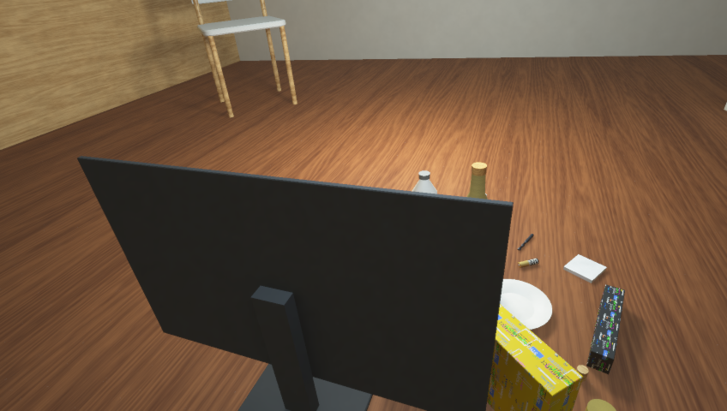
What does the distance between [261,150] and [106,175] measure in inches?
48.29

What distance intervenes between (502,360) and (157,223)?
1.856 ft

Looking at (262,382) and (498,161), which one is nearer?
(262,382)

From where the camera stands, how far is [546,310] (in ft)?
2.754

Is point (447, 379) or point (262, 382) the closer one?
point (447, 379)

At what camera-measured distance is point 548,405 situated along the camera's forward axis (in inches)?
21.19

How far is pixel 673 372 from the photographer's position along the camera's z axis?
71.0 centimetres

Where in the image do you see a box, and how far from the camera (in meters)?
(606, 330), 0.749 meters

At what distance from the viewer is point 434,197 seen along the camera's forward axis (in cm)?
40.3

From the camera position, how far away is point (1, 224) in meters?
1.386

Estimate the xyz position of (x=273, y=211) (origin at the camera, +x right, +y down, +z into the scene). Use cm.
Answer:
(-11.3, 0.7, 49.5)

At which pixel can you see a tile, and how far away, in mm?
[585, 268], 946 mm

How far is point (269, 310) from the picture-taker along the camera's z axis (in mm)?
562

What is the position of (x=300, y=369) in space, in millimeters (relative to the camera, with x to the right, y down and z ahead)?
(-98, 255, 614)

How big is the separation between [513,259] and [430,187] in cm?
27.9

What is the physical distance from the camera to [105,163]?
22.26 inches

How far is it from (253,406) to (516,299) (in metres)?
0.589

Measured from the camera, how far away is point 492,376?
0.649 meters
